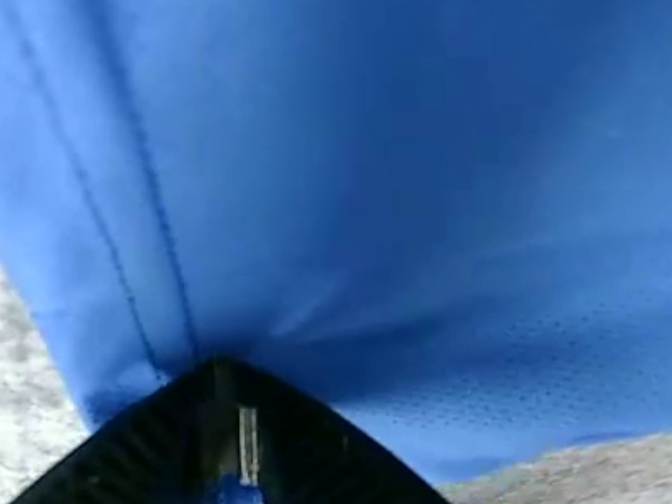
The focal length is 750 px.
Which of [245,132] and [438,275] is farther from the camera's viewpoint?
[438,275]

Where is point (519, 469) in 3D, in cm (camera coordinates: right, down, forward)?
(4.3, 5.2, 18.4)

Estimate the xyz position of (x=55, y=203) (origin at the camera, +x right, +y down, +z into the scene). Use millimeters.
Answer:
(-35, -6, 91)

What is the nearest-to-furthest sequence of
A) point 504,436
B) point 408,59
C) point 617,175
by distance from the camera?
point 408,59
point 617,175
point 504,436

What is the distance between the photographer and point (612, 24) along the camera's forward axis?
84mm

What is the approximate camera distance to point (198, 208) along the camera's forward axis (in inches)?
3.68

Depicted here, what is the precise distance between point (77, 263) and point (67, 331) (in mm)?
15

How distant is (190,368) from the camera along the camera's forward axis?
120 millimetres

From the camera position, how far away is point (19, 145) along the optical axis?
0.084 m

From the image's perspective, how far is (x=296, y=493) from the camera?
0.315 ft

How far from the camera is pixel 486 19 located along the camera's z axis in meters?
0.080

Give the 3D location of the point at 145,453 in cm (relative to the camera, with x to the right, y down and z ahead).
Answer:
(-2.6, 2.8, 10.2)

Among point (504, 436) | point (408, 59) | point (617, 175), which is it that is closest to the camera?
point (408, 59)

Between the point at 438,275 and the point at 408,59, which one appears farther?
the point at 438,275

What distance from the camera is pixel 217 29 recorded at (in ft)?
0.246

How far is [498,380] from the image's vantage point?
0.133 m

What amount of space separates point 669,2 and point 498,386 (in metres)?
0.071

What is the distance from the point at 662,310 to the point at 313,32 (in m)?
0.080

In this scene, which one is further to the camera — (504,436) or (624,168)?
(504,436)

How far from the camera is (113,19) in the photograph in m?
0.072

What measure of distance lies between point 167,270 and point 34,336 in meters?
0.029

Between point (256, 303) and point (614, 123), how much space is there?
0.052 metres

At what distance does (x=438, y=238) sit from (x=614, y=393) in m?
0.059
